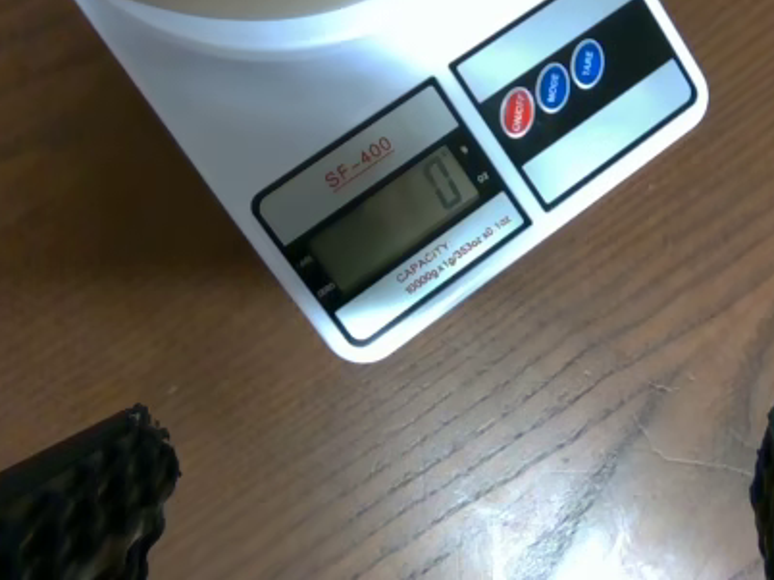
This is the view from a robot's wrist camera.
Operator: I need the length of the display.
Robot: It's 5.1 cm long.
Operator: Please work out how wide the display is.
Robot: Around 1.9 cm, I'd say.
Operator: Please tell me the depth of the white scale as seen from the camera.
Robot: The depth is 19.0 cm.
